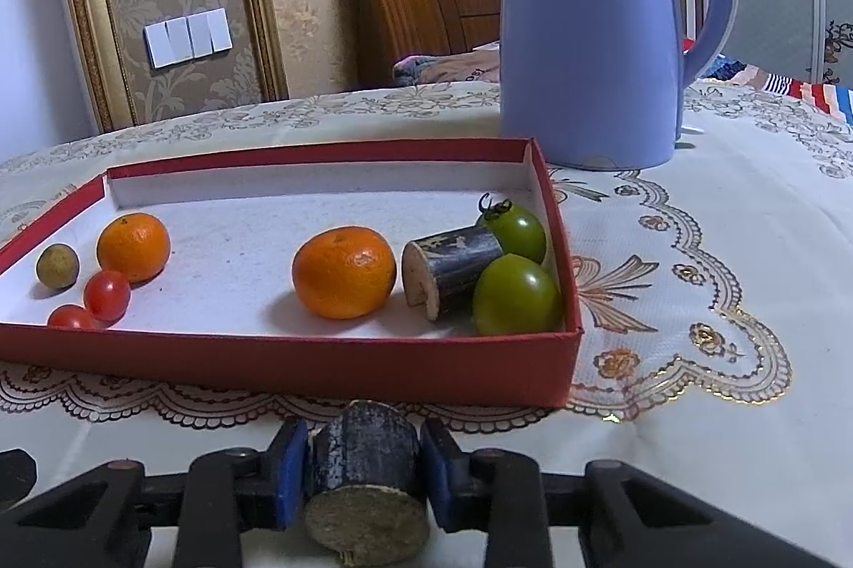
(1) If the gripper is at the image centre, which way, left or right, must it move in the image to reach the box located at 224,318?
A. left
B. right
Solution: A
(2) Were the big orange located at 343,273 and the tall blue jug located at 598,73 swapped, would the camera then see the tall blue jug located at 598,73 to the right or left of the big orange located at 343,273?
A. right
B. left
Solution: B
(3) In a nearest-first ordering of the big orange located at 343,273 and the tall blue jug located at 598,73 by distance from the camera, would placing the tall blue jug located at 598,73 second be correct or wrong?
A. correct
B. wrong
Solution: A
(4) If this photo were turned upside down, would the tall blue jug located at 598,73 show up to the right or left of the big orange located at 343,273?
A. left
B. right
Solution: A
